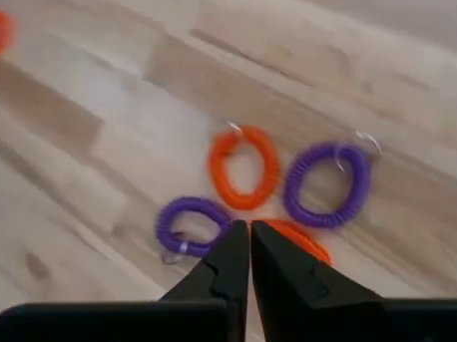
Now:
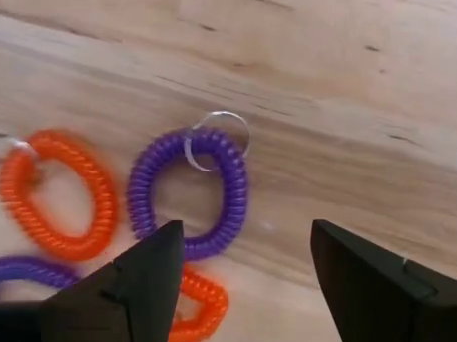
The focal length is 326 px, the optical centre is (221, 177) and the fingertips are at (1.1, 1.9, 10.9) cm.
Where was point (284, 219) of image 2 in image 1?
[386, 219]
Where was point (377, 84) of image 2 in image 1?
out of view
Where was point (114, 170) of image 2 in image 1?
[282, 159]
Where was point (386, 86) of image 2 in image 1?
out of view
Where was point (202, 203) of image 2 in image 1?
[331, 192]
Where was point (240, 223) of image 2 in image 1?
[355, 214]
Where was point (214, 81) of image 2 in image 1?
[364, 119]
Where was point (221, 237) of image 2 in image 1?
[337, 218]
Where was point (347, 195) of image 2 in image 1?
[439, 213]
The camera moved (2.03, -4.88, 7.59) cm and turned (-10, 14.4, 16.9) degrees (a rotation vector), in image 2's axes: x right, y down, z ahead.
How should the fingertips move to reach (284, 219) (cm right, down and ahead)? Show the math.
Match in image 1: (386, 219)
Lens distortion: small
With the camera's turn undone = (386, 219) rotated by (10, -14.4, -16.9) degrees = (291, 127)
Shift in y = 127 - 219 = -92 px
Pixels from centre = 127 - 177 = -50 px
Depth = (focal length × move down - pixels from centre × move ahead) / shift = (326 × (-4.88) - (-50) × 7.59) / (-92) = (-1590.88 - (-379.5)) / (-92) = -1211.38 / (-92) = 13.2 cm
Right of the camera = (x - centre x) × depth / focal length = (284 - 221) × 13.2 / 326 = 2.6 cm
Down from the camera = (y - centre y) × depth / focal length = (219 - 177) × 13.2 / 326 = 1.7 cm
Offset = (right, down, depth) - fingertips = (2.6, 1.7, 13.2) - (1.1, 1.9, 10.9) = (1.5, -0.2, 2.3) cm
Between the fingers? no
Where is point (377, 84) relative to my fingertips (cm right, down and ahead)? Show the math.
Match in image 1: out of view, so can't triangulate
Depth by eye ≈ 11.1 cm
Right of the camera = (x - centre x) × depth / focal length = (377 - 221) × 11.1 / 326 = 5.3 cm
Down from the camera = (y - centre y) × depth / focal length = (84 - 177) × 11.1 / 326 = -3.2 cm
Offset = (right, down, depth) - fingertips = (5.3, -3.2, 11.1) - (1.1, 1.9, 10.9) = (4.2, -5.1, 0.2) cm
Between the fingers? no
